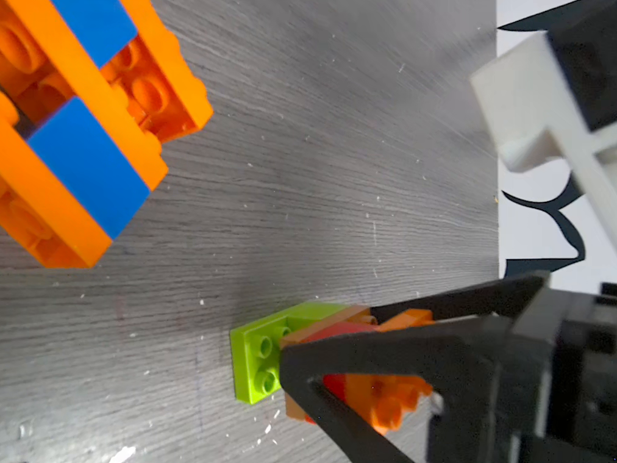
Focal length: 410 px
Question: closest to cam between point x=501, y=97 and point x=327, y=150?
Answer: point x=501, y=97

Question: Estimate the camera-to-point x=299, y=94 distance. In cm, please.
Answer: 24.3

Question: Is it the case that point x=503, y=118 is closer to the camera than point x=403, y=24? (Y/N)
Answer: Y

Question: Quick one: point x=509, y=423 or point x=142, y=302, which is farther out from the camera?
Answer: point x=142, y=302

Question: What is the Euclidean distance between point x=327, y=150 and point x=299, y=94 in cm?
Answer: 3.9

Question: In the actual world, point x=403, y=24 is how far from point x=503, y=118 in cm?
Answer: 27.9

